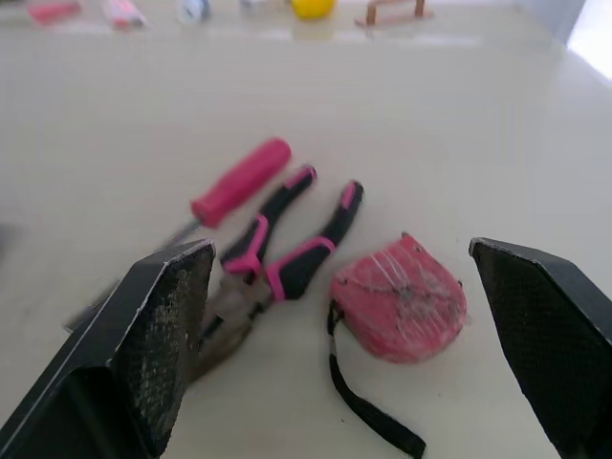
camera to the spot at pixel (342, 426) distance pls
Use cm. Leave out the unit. 14.9
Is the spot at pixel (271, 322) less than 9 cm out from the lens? No
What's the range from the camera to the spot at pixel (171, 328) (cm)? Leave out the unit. 7.2
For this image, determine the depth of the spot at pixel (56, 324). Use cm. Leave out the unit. 18.1
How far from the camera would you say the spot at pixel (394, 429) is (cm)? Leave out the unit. 14.5
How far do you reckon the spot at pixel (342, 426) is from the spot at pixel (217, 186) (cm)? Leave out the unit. 15.1
